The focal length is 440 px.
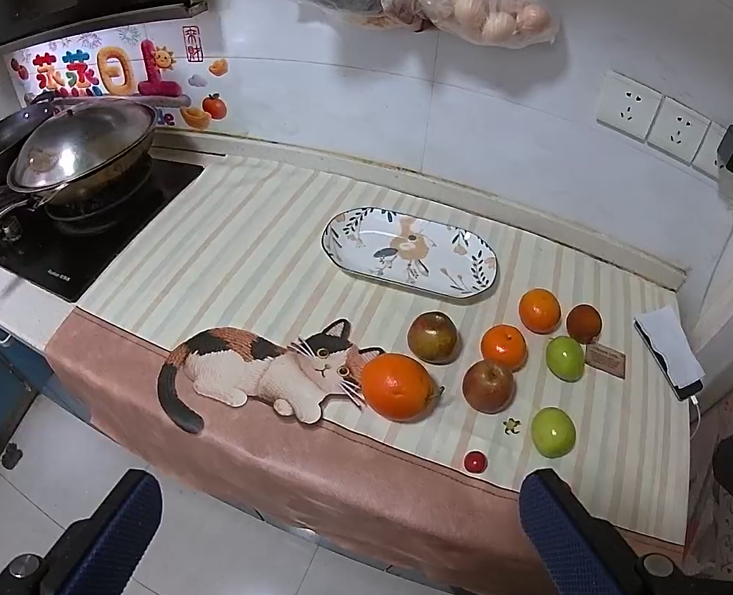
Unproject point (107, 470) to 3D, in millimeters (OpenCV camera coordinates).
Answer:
(-802, 521, 1105)

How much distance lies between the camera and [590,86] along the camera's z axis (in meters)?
0.53

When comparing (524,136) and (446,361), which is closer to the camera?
(446,361)

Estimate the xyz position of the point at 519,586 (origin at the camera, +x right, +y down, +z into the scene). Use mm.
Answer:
(205, 363, 448)

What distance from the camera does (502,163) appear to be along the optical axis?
68.5 cm

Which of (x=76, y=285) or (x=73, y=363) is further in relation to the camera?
(x=76, y=285)

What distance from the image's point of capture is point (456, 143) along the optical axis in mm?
693

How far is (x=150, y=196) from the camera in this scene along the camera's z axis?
2.523ft

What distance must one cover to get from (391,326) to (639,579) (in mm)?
531

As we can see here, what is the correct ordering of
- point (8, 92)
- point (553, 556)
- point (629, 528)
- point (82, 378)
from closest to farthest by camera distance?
1. point (553, 556)
2. point (629, 528)
3. point (82, 378)
4. point (8, 92)

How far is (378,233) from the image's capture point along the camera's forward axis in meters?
0.70

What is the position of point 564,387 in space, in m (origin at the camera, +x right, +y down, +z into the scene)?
(0.270, 0.116, 0.542)

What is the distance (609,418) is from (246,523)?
970mm

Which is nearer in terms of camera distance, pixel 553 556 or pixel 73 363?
pixel 553 556

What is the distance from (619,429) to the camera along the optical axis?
1.648 feet

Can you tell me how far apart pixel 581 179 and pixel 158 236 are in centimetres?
71.8

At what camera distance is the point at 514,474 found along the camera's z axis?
18.13 inches

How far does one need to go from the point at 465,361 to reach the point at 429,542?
235 millimetres

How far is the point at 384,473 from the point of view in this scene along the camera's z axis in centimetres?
45.3

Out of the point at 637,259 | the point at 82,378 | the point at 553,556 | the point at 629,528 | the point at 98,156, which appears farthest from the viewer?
the point at 637,259

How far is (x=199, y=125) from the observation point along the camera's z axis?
845 mm

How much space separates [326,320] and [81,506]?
1.09 metres

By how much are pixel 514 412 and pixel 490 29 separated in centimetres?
48.3
